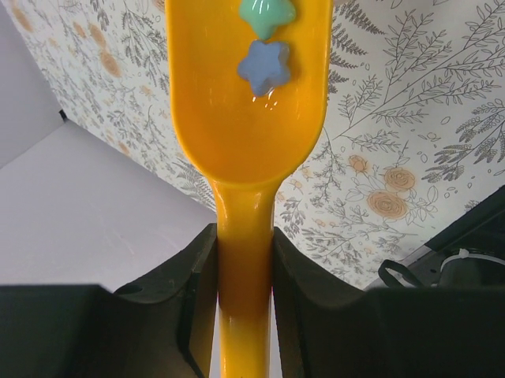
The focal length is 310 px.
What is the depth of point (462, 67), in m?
0.193
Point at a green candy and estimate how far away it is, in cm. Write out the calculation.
Position in the image: (265, 15)
Edge pixels: (245, 20), (293, 20)
Apparent size = 293 - 245 = 48 px
Physical size ≈ 1.6 cm
Depth = focal length · physical size / apparent size = 310 · 1.6 / 48 = 10.3 cm
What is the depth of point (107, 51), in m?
0.414
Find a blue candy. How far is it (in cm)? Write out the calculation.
Position in the image: (263, 67)
Edge pixels: (237, 68), (288, 68)
Apparent size = 288 - 237 = 51 px
Physical size ≈ 1.8 cm
Depth = focal length · physical size / apparent size = 310 · 1.8 / 51 = 10.9 cm
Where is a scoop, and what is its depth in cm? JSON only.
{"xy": [245, 139], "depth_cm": 11.7}
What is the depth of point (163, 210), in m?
0.636
